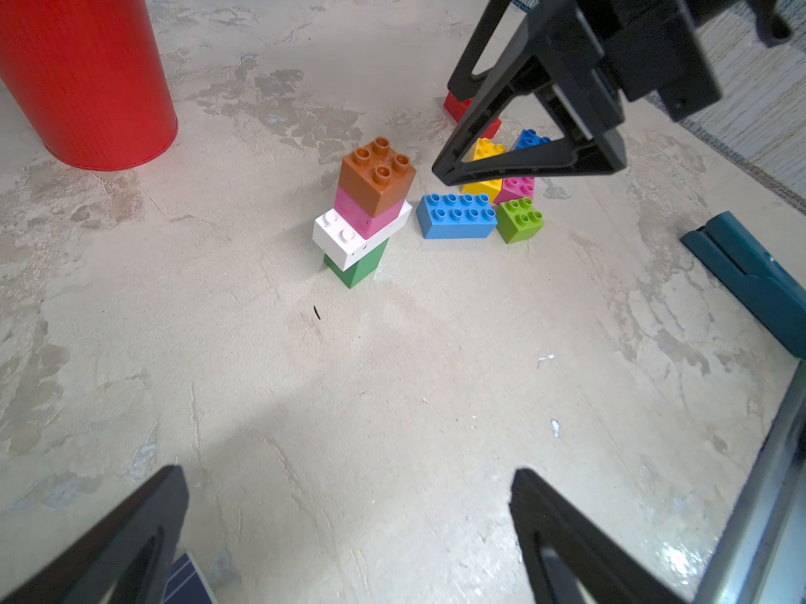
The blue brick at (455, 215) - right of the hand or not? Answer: yes
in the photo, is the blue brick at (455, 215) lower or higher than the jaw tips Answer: higher
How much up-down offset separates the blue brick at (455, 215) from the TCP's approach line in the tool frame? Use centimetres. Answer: up by 1.3 centimetres
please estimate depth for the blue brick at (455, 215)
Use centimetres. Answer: around 28.9 centimetres
